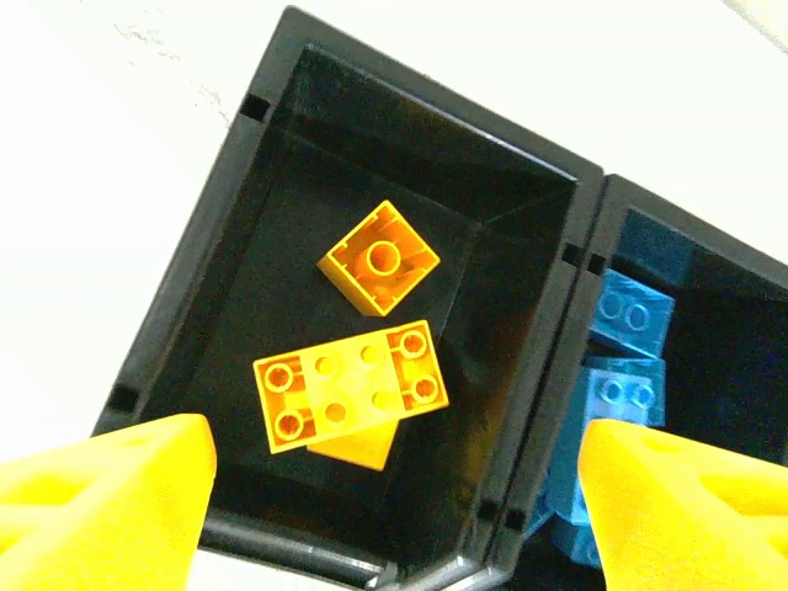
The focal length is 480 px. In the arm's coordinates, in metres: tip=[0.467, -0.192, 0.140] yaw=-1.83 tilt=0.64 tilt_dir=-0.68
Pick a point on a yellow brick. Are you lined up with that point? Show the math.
Yellow brick: pixel (346, 387)
Going straight down, the gripper lands at: (334, 389)
Gap right in the image ≈ 0.004 m
Gap up in the image ≈ 0.000 m
Image right, in the arm's axes = (cos(yaw), sin(yaw)) = (cos(-1.83), sin(-1.83)) = (-0.256, -0.967)
Image up, in the arm's axes = (-sin(yaw), cos(yaw)) = (0.967, -0.256)
Move = gap right · image right + gap up · image up = 0.004 · (-0.256, -0.967) + 0.000 · (0.967, -0.256) = (-0.001, -0.004) m
New position = tip + move = (0.467, -0.192) + (-0.001, -0.004) = (0.466, -0.196) m
Distance to move = √((-0.001)² + (-0.004)²) = 0.004 m
Lined up (within 0.02 m)? 0.004 < 0.02, so yes
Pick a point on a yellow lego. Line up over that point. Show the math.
Yellow lego: pixel (382, 259)
Going straight down, the gripper lands at: (334, 389)
Gap right in the image ≈ 0.023 m
Gap up in the image ≈ 0.050 m
Image right, in the arm's axes = (cos(yaw), sin(yaw)) = (cos(-1.83), sin(-1.83)) = (-0.256, -0.967)
Image up, in the arm's axes = (-sin(yaw), cos(yaw)) = (0.967, -0.256)
Move = gap right · image right + gap up · image up = 0.023 · (-0.256, -0.967) + 0.050 · (0.967, -0.256) = (0.042, -0.035) m
New position = tip + move = (0.467, -0.192) + (0.042, -0.035) = (0.509, -0.227) m
Distance to move = √(0.042² + (-0.035)²) = 0.055 m
Lined up already (within 0.02 m)? 0.055 ≥ 0.02, so no
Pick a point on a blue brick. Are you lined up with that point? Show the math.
Blue brick: pixel (633, 313)
Going straight down, the gripper lands at: (334, 389)
Gap right in the image ≈ 0.148 m
Gap up in the image ≈ 0.028 m
Image right, in the arm's axes = (cos(yaw), sin(yaw)) = (cos(-1.83), sin(-1.83)) = (-0.256, -0.967)
Image up, in the arm's axes = (-sin(yaw), cos(yaw)) = (0.967, -0.256)
Move = gap right · image right + gap up · image up = 0.148 · (-0.256, -0.967) + 0.028 · (0.967, -0.256) = (-0.011, -0.150) m
New position = tip + move = (0.467, -0.192) + (-0.011, -0.150) = (0.456, -0.342) m
Distance to move = √((-0.011)² + (-0.150)²) = 0.150 m
Lined up (within 0.02 m)? 0.150 ≥ 0.02, so no
